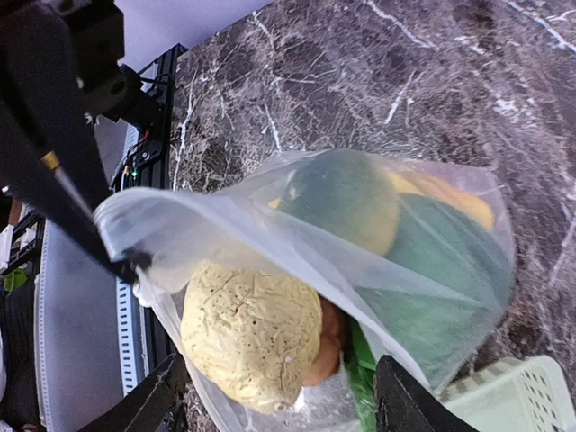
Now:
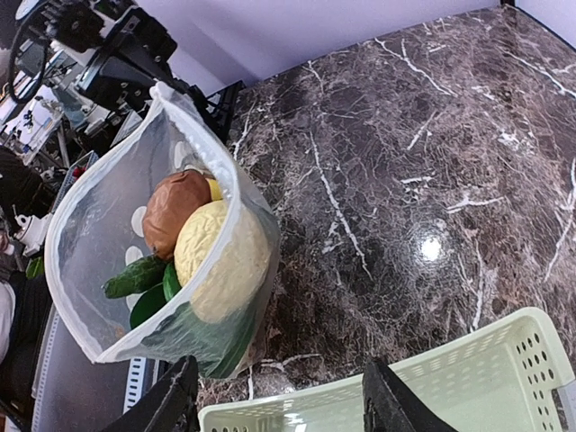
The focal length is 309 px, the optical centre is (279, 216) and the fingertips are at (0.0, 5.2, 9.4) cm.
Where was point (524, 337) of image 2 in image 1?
[528, 368]
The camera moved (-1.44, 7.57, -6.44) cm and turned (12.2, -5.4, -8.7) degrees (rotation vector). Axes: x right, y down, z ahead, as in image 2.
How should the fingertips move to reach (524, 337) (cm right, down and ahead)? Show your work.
Same point in image 1: (528, 368)
Lens distortion: too large to triangulate
Estimated depth ≈ 17.4 cm
Right of the camera ≈ 18.9 cm
Down from the camera ≈ 9.4 cm
From the fingertips = (right, down, depth) - fingertips = (18.9, 9.4, 17.4) - (0.0, 5.2, 9.4) = (18.9, 4.2, 8.0) cm
Between the fingers? no
